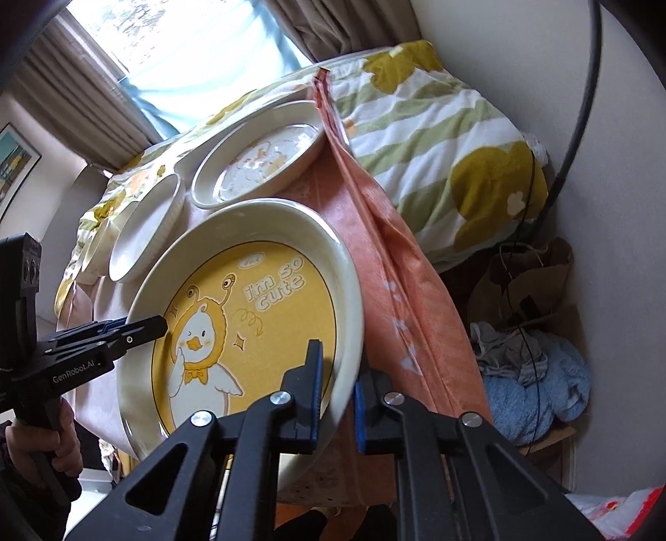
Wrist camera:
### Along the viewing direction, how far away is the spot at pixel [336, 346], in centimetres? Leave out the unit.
11.8

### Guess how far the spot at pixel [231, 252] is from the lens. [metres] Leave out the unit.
0.177

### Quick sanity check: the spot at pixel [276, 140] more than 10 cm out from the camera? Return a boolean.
True

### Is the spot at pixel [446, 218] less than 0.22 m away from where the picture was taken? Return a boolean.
False

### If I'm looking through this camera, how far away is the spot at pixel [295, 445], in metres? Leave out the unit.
0.066

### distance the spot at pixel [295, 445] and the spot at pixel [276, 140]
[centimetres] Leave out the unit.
29.8

